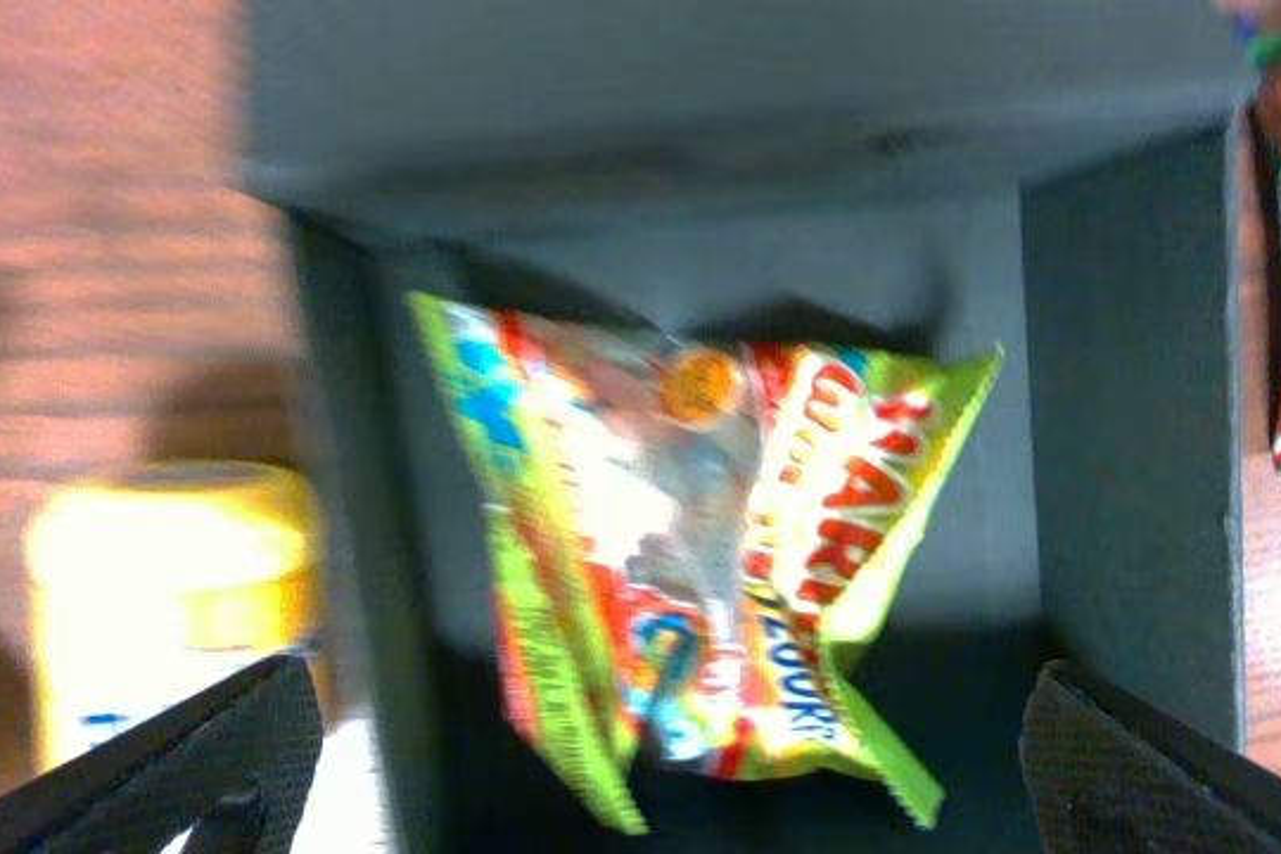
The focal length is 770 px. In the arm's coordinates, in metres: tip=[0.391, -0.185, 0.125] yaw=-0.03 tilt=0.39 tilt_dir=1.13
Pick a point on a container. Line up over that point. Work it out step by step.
Container: at (171, 544)
Where the gripper would land: (596, 517)
Gap right in the image ≈ -0.092 m
Gap up in the image ≈ 0.000 m
Image right, in the arm's axes = (cos(yaw), sin(yaw)) = (cos(-0.03), sin(-0.03)) = (1.000, -0.030)
Image up, in the arm's axes = (-sin(yaw), cos(yaw)) = (0.030, 1.000)
Move = gap right * image right + gap up * image up = -0.092 * (1.000, -0.030) + 0.000 * (0.030, 1.000) = (-0.092, 0.003) m
Target = tip + move = (0.391, -0.185) + (-0.092, 0.003) = (0.299, -0.182) m
Distance to move = sqrt((-0.092)^2 + 0.003^2) = 0.092 m
Lined up to begin with (within 0.02 m)? 0.092 >= 0.02, so no
